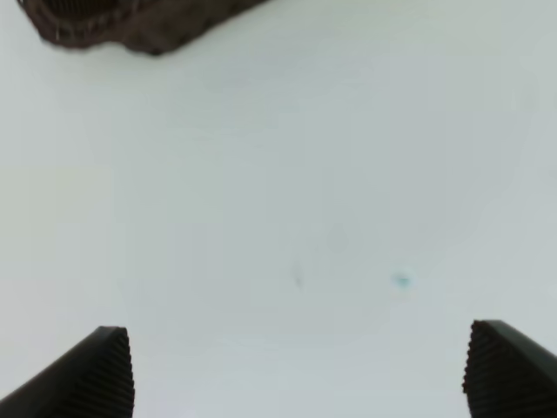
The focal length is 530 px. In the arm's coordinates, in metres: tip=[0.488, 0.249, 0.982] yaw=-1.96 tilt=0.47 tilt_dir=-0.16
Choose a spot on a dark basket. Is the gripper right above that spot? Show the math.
Dark basket: pixel (131, 25)
Going straight down, the gripper lands at: (329, 271)
Error right in the image ~ -0.111 m
Error up in the image ~ 0.150 m
Image right, in the arm's axes = (cos(yaw), sin(yaw)) = (cos(-1.96), sin(-1.96)) = (-0.379, -0.925)
Image up, in the arm's axes = (-sin(yaw), cos(yaw)) = (0.925, -0.379)
Move = error right * image right + error up * image up = -0.111 * (-0.379, -0.925) + 0.150 * (0.925, -0.379) = (0.181, 0.046) m
Target = tip + move = (0.488, 0.249) + (0.181, 0.046) = (0.669, 0.295) m
Length of the move = sqrt(0.181**2 + 0.046**2) = 0.187 m
Lined up (within 0.02 m)? 0.187 >= 0.02, so no
